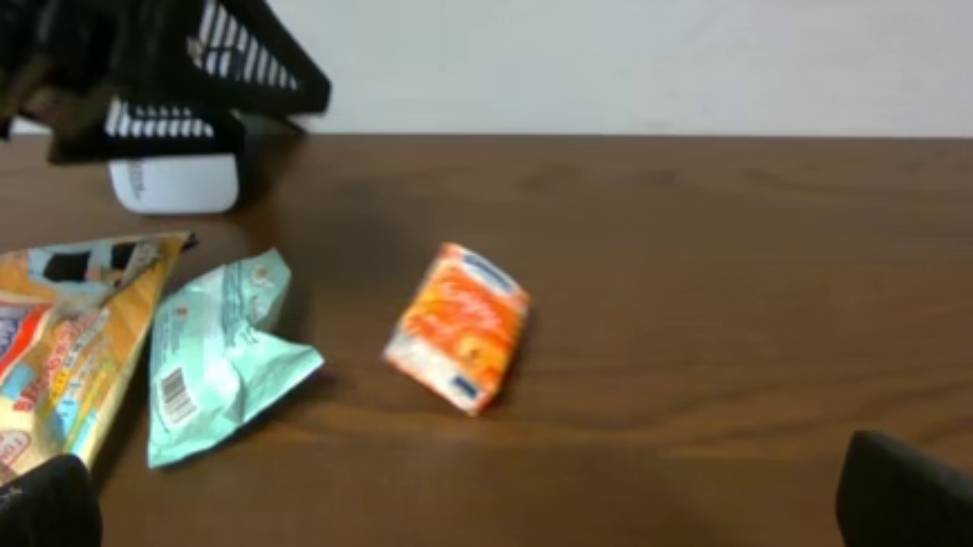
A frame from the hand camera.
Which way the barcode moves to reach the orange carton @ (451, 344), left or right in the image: right.
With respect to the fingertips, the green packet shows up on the left side of the frame.
